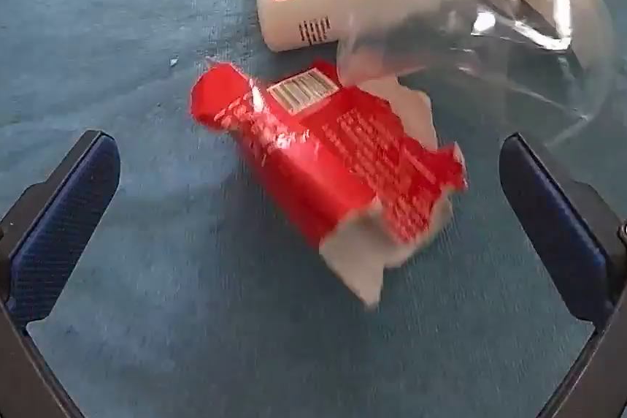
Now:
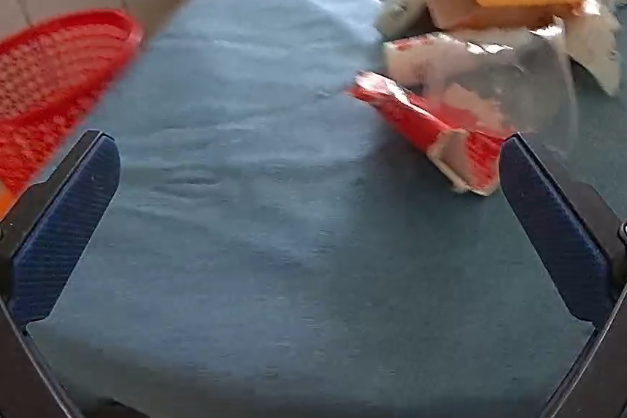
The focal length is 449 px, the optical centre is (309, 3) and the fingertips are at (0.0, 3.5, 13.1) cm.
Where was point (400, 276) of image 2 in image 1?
[278, 387]
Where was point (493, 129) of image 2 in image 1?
[424, 138]
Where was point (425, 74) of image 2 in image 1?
[317, 36]
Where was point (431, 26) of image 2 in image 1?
out of view
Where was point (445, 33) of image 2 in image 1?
out of view
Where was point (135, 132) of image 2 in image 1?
out of view
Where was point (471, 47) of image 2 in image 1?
out of view
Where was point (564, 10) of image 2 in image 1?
out of view
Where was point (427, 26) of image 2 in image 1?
out of view
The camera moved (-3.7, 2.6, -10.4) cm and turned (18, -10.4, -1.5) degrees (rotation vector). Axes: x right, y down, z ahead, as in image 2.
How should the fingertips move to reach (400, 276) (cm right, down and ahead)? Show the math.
Match in image 1: (278, 387)
Lens distortion: too large to triangulate
Estimated depth: about 16.0 cm
Right of the camera: about 3.8 cm
Down from the camera: about 11.4 cm
From the fingertips = (right, down, depth) - fingertips = (3.8, 11.4, 16.0) - (0.0, 3.5, 13.1) = (3.8, 7.9, 2.9) cm
Is that point where the fingertips would close? no
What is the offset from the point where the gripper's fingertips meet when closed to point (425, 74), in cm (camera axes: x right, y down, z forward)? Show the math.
Match in image 1: (317, 36)
Lens distortion: small
With the camera's turn undone = (317, 36) rotated by (-18, 10.4, 1.5) degrees = (401, 190)
Parallax in y = 190 - 74 = 116 px
Pixels from centre = 190 - 3 = 187 px
Depth = (focal length * move down - pixels from centre * move ahead) / parallax = (449 * 2.6 - 187 * (-10.4)) / 116 = (1167.4 - (-1944.8)) / 116 = 3112.2 / 116 = 26.8 cm
Right of the camera: about 7.1 cm
Down from the camera: about 4.4 cm
From the fingertips = (right, down, depth) - fingertips = (7.1, 4.4, 26.8) - (0.0, 3.5, 13.1) = (7.1, 0.9, 13.7) cm
Is that point where the fingertips would close? no
